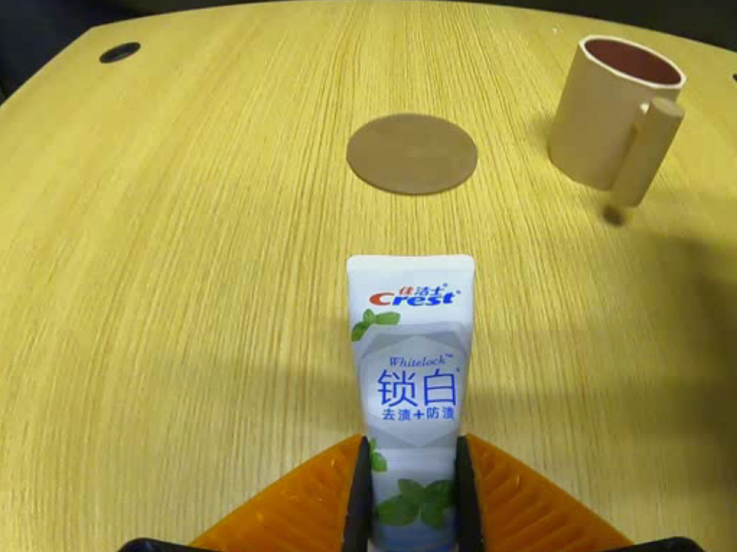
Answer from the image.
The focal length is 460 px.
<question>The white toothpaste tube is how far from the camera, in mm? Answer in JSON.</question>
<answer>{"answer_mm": 125}</answer>
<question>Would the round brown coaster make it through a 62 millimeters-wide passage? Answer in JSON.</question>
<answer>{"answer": false}</answer>
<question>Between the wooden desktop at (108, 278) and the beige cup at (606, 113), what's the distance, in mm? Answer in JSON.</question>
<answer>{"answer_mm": 328}</answer>
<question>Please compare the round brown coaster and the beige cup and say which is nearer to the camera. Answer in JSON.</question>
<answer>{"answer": "beige cup"}</answer>
